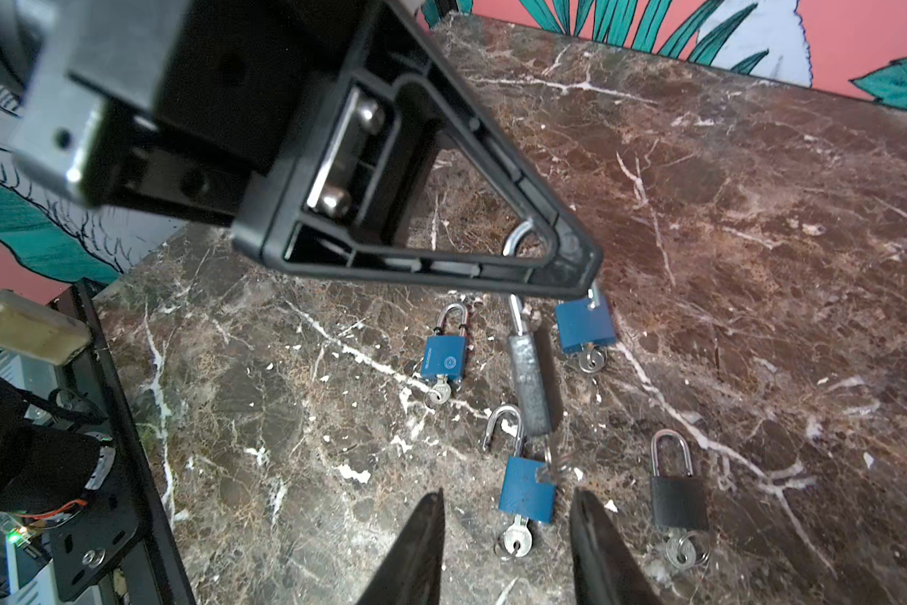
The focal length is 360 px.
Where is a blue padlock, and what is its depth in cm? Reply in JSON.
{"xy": [582, 316], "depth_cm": 30.4}
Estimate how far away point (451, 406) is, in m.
0.308
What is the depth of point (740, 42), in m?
0.440
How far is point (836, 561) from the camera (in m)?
0.212
